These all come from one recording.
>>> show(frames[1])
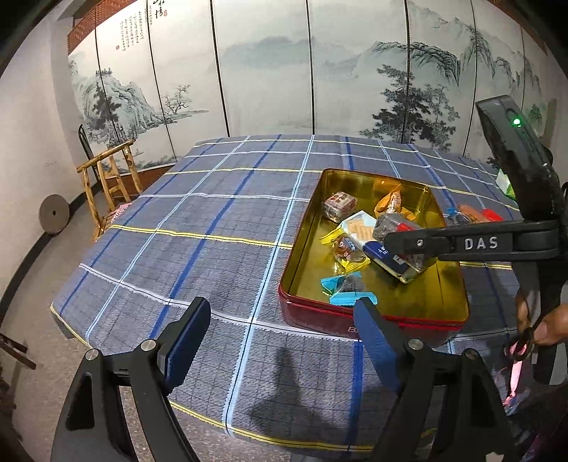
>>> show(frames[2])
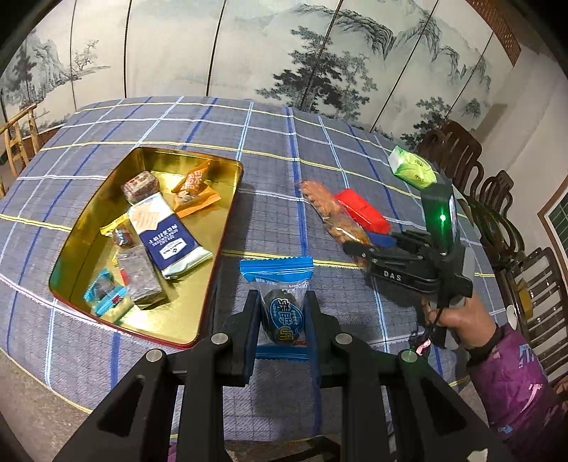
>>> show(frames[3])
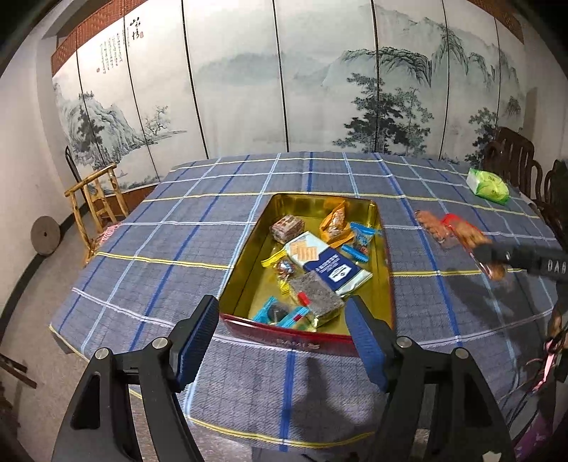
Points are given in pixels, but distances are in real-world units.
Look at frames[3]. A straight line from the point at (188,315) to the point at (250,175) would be 0.410m long.
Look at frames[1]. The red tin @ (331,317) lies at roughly 0.163m from the camera.
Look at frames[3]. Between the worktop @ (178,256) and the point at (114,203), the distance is 1.730m.
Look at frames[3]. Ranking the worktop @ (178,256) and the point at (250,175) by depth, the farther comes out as the point at (250,175).
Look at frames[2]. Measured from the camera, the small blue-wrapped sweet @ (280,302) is 0.116m away.
